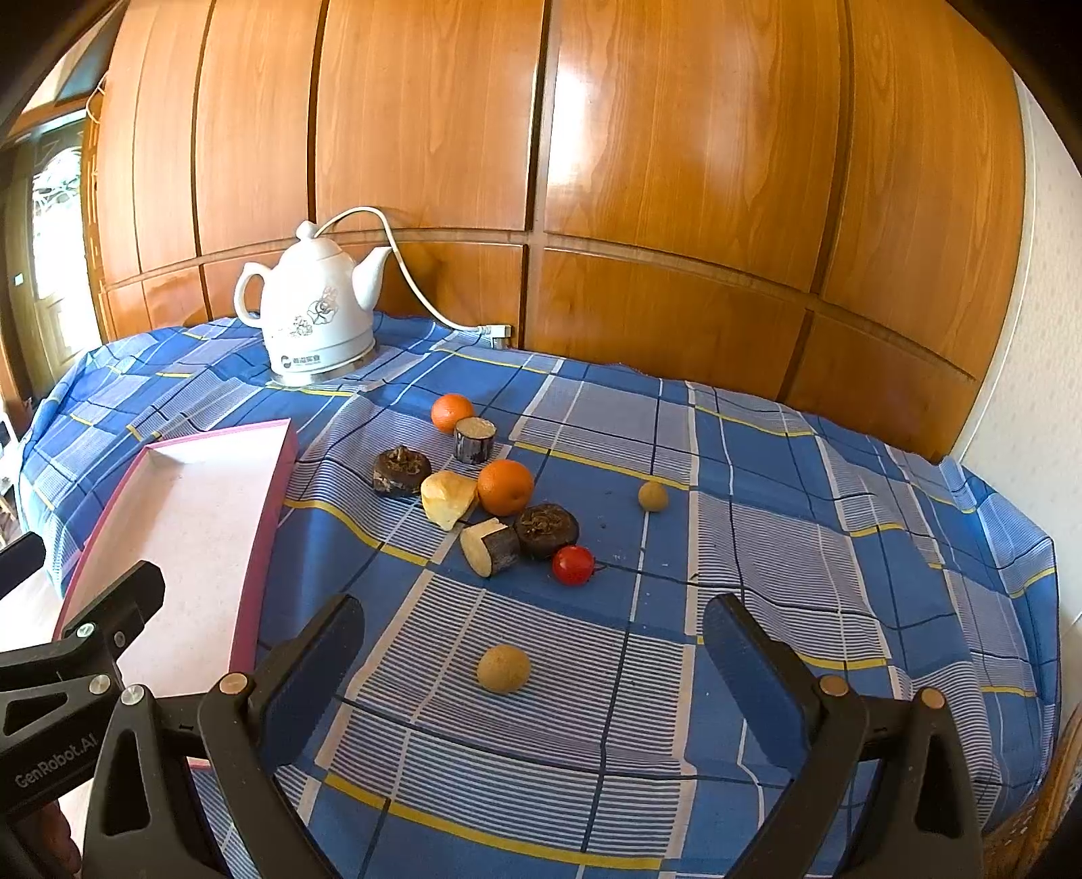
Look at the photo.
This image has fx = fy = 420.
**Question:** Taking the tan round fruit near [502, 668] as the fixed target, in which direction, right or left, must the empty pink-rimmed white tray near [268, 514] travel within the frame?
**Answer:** right

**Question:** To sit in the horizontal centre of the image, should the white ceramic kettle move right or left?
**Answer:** right

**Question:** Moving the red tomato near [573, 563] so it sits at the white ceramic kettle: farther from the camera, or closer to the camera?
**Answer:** farther

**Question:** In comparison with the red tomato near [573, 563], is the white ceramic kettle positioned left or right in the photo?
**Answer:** left

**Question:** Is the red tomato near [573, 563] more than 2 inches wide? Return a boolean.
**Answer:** false

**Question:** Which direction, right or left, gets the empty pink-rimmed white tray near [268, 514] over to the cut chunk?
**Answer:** right

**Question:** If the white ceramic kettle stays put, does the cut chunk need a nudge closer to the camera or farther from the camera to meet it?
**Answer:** farther

